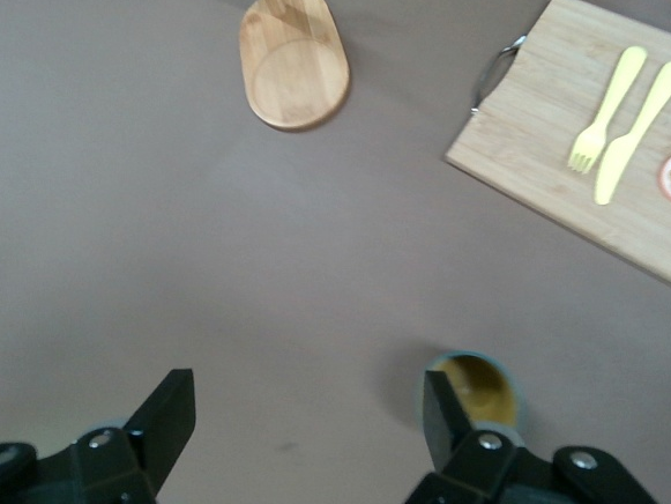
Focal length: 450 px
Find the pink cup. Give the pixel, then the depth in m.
I'd need a view that shows the pink cup, and this one doesn't.
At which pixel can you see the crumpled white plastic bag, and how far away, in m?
I can't find the crumpled white plastic bag in this picture.
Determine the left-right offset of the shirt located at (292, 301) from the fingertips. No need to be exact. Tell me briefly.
I don't see any shirt in this image.
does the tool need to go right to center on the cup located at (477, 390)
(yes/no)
yes
